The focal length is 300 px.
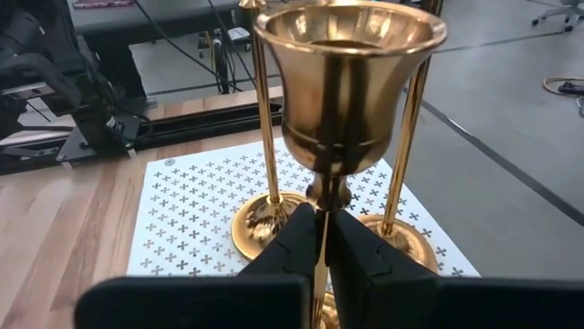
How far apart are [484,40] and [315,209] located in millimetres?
3582

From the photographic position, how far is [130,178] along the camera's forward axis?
0.475m

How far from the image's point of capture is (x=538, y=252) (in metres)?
1.219

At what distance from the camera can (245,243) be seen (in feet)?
0.644

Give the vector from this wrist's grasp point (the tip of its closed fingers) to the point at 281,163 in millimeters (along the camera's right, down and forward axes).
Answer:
(-22, -23, 162)

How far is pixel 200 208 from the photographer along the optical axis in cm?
23.2

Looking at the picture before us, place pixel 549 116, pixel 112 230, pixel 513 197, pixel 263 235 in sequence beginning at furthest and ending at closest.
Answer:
pixel 549 116 → pixel 513 197 → pixel 112 230 → pixel 263 235

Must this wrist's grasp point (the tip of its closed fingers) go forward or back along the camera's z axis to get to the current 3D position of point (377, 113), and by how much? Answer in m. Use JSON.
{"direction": "back", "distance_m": 0.037}

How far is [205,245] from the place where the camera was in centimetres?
20.4

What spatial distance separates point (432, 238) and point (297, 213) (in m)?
0.139

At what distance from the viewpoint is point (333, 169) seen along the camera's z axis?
80mm

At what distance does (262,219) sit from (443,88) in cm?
252.9

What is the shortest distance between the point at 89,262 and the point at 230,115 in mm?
341

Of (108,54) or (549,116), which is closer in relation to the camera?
(108,54)

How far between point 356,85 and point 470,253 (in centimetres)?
142.8

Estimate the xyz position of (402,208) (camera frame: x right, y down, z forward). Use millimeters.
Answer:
(80, 30, 217)

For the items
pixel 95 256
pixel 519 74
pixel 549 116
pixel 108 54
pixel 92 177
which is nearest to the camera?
pixel 95 256

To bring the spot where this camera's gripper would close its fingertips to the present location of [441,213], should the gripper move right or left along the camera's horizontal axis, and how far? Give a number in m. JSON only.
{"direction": "right", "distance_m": 0.686}

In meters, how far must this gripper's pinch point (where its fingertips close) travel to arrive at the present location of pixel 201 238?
0.129

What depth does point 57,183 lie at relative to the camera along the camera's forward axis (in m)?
0.475

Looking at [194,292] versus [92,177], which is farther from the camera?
[92,177]

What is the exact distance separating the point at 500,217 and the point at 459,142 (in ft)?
1.948

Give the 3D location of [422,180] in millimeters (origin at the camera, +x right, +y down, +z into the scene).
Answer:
(679, 68, 1571)

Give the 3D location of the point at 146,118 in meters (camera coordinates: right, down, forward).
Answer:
(-0.279, -0.093, 0.559)

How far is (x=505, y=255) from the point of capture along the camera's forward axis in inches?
48.01

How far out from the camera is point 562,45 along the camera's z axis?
9.325ft

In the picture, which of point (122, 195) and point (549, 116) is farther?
point (549, 116)
